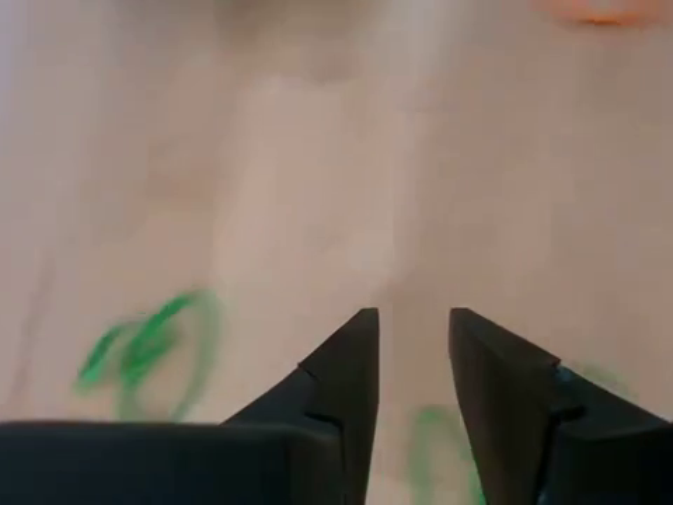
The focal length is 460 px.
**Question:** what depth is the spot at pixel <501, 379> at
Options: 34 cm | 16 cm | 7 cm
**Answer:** 7 cm

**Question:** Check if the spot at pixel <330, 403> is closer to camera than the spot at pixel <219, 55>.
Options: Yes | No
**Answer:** Yes

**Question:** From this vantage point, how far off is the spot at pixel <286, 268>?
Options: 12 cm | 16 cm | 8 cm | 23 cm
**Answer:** 23 cm

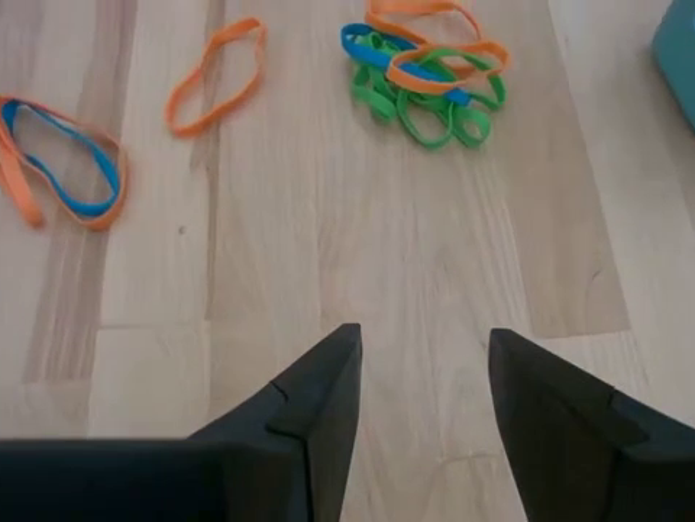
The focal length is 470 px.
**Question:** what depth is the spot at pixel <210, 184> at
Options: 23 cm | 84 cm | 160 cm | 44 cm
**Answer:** 23 cm

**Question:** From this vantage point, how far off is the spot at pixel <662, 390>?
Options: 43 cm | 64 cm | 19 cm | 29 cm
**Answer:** 19 cm

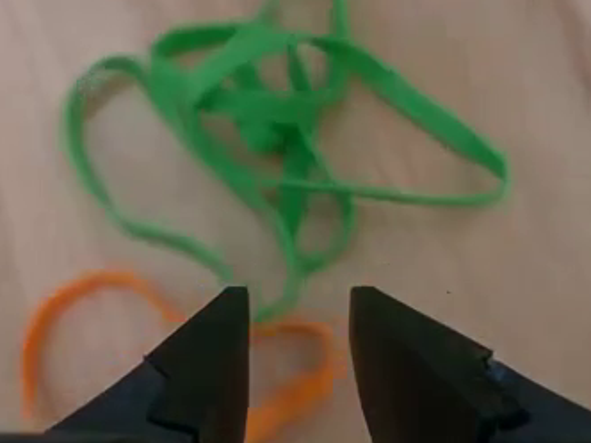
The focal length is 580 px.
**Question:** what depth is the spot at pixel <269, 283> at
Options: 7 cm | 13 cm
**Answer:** 13 cm

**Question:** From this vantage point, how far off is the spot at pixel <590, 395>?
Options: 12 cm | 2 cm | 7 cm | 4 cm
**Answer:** 12 cm

